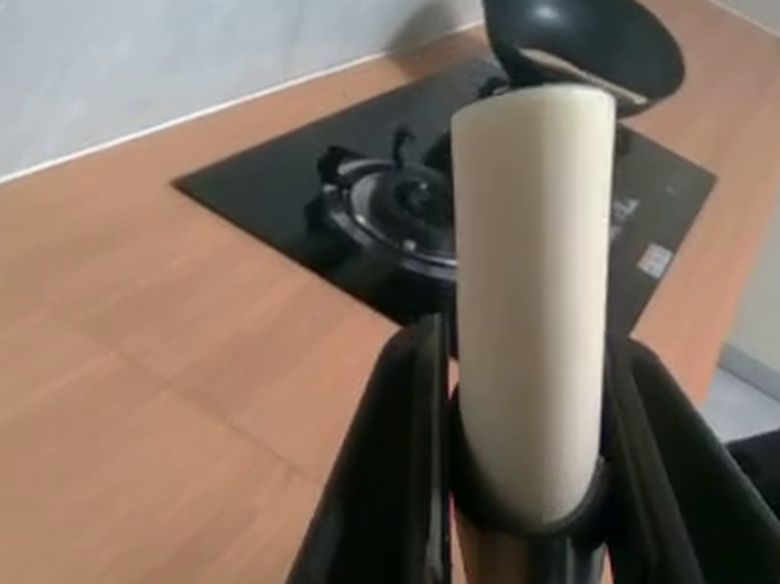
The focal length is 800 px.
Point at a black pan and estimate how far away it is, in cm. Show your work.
Location: (585, 30)
Edges: (484, 11), (685, 67)
Size in the image = √((685 - 484)² + (67 - 11)²) = 209 px
Actual size ≈ 27.4 cm
Depth = focal length × actual size / size in the image = 800 × 27.4 / 209 = 104.9 cm
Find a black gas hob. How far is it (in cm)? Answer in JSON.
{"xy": [391, 185], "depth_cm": 75.9}
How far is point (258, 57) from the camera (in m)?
0.802
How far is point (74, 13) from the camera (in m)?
0.574
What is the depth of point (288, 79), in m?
0.877
